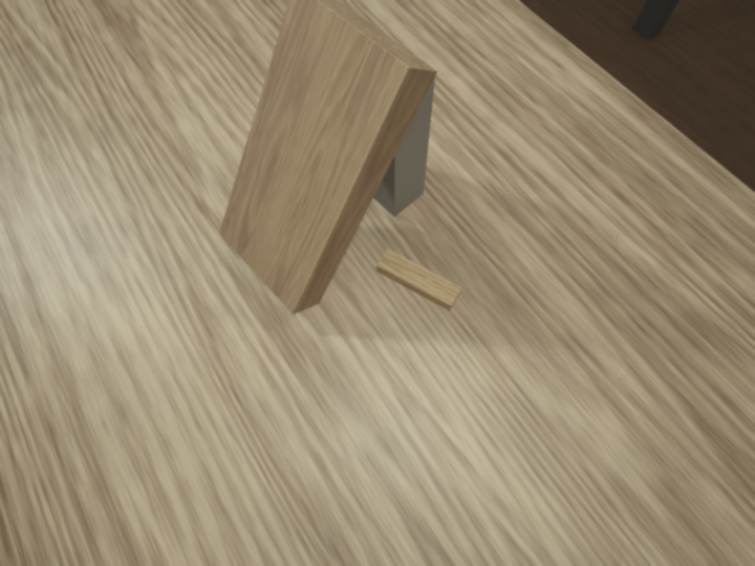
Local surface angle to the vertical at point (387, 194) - 0°
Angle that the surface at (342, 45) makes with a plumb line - 37°
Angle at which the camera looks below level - 66°
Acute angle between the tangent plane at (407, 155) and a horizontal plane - 90°
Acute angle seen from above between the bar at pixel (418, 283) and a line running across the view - 32°
